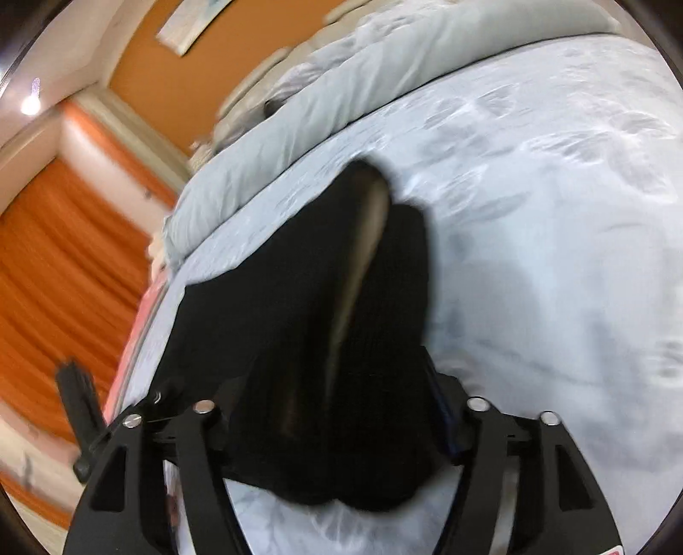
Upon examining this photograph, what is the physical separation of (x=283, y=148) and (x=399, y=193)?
498 millimetres

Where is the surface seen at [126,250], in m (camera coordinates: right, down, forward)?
(-1.977, -0.332, 1.806)

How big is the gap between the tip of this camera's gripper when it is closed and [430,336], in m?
0.044

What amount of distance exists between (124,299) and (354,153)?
237.4 cm

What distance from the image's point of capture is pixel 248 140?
669 millimetres

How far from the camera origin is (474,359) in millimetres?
100

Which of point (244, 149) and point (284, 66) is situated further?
point (284, 66)

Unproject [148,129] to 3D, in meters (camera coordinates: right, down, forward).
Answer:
(-1.684, -1.366, 1.506)

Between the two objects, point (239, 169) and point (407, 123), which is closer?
point (407, 123)

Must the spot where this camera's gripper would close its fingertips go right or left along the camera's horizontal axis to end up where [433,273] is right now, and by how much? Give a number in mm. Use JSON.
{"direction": "right", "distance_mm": 49}

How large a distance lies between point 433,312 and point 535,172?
0.118 m

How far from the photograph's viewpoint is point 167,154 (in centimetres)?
167.0

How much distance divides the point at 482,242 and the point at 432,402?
0.300ft

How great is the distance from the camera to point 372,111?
477mm

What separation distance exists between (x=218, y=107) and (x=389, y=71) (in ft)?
5.569

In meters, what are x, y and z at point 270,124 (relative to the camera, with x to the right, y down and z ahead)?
(-0.198, -0.442, 0.604)

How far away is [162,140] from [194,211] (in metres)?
1.654

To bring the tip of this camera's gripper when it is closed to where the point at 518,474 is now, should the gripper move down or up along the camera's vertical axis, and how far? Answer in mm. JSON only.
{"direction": "down", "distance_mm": 29}

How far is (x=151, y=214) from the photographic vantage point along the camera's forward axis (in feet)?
5.657

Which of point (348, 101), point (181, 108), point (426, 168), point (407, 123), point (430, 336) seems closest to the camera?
point (430, 336)

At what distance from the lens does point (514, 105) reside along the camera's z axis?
0.180 m

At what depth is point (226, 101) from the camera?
1299 millimetres

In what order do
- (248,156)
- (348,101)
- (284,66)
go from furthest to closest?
(284,66), (248,156), (348,101)

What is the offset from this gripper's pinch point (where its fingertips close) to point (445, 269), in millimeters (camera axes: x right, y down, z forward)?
(55, -46, 8)

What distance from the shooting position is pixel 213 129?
1.592m

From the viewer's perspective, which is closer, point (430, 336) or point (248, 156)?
point (430, 336)

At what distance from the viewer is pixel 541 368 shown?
3.03 inches
